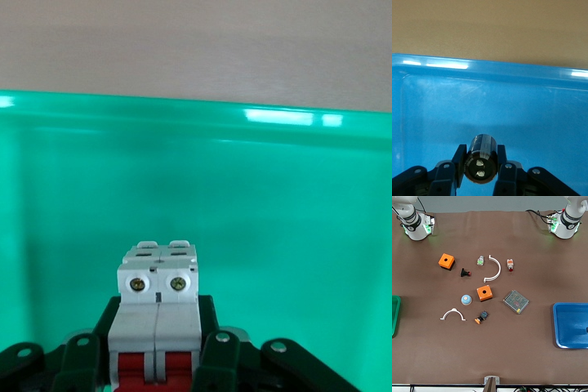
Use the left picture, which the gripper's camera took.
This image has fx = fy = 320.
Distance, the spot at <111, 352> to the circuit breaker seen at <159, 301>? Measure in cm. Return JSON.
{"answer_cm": 2.9}

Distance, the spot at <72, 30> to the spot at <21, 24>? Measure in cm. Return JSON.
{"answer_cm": 3.5}

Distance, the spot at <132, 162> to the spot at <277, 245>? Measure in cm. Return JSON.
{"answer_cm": 12.3}

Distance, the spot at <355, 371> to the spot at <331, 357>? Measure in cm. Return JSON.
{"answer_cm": 2.2}

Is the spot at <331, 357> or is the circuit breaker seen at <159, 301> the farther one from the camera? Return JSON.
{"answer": "spot at <331, 357>"}

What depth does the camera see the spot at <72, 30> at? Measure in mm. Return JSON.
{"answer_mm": 207}

